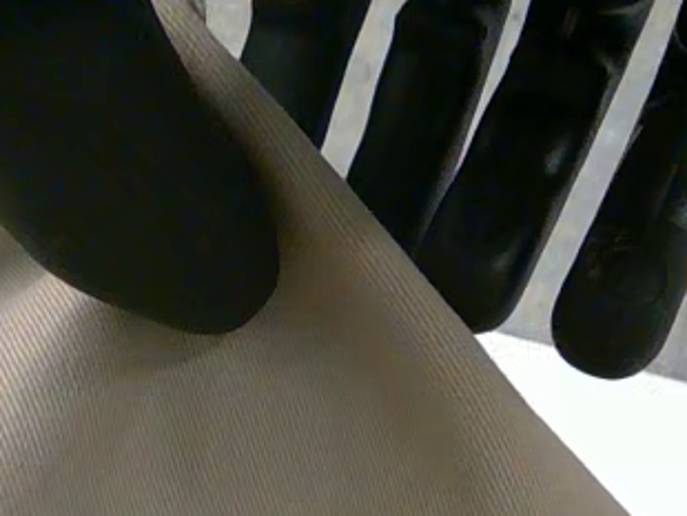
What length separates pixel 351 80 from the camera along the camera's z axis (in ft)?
2.262

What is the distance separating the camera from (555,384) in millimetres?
528

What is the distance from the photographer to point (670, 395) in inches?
20.44

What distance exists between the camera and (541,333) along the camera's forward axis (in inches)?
23.67

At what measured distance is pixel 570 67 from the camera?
14.1cm

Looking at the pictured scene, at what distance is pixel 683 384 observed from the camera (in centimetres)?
53.8

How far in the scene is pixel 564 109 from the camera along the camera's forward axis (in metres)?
0.140

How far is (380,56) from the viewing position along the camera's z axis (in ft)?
2.200
